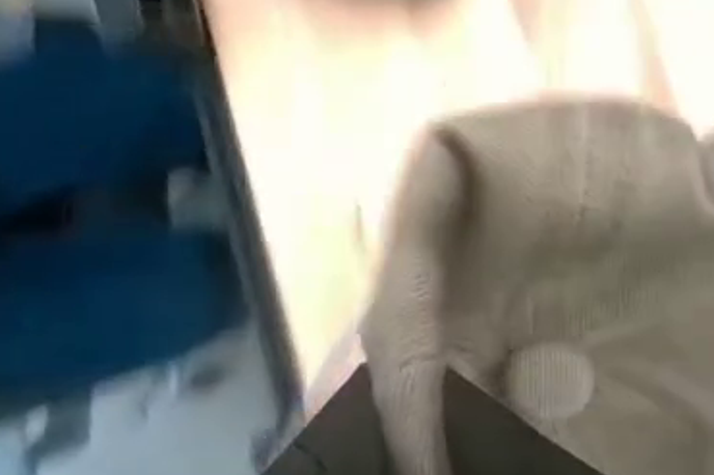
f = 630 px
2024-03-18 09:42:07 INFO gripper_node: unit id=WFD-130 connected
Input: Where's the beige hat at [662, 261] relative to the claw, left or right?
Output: right
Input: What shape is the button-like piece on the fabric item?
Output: It is round.
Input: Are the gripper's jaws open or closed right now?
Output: They look closed on a fold of fabric.
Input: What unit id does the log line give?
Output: WFD-130
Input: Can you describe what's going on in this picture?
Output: Dark gripper fingers at the bottom are pinching a beige, ribbed fabric item that looks like a hat, above a brightly lit pale surface. Off to the left, past the edge of that surface, there are blurry dark blue shapes. The whole view is somewhat blurred.
